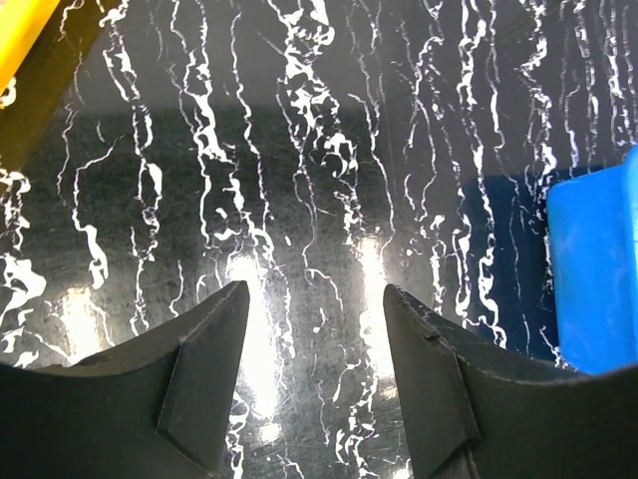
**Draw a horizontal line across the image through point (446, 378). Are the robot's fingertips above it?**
yes

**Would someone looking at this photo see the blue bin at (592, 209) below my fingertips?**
no

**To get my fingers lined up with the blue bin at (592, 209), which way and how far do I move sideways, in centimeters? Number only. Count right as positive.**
31.9

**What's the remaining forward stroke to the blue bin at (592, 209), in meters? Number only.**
0.242

